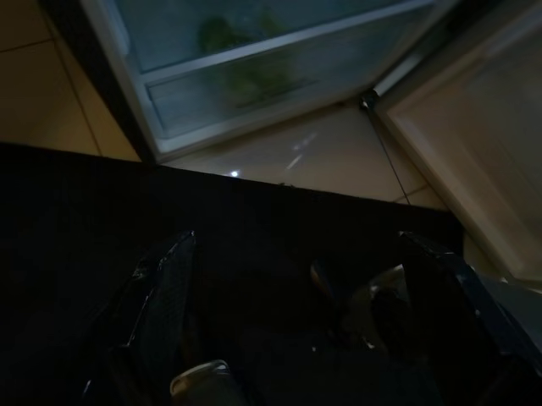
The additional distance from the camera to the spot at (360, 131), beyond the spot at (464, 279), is 71.8 cm.
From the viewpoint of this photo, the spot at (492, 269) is 80.2 cm away.
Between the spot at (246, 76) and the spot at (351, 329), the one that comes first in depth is the spot at (246, 76).
